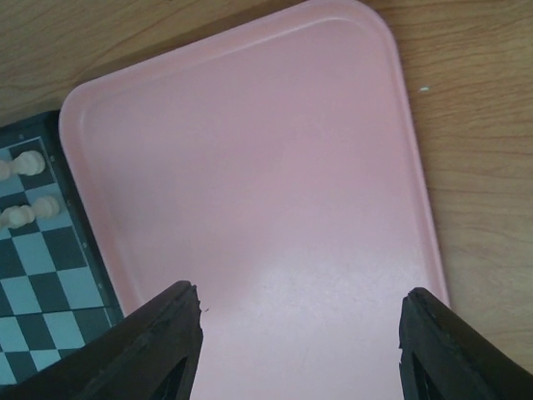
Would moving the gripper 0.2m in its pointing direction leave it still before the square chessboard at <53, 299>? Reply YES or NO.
NO
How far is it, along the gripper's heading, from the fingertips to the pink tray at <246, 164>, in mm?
Approx. 135mm
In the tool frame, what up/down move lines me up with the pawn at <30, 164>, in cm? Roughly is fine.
3cm down
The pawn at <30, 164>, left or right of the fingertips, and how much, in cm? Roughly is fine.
18cm to the left
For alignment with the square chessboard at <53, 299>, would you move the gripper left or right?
Left
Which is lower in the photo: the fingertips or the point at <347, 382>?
The point at <347, 382>
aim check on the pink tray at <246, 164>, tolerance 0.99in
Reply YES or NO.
NO
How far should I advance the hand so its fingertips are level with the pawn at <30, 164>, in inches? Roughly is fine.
Approx. 6in
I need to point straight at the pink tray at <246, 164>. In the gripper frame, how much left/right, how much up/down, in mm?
35mm to the left and 22mm down
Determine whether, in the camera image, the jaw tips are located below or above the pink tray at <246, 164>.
Below
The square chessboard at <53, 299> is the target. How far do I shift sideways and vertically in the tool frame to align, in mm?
192mm to the left and 139mm down
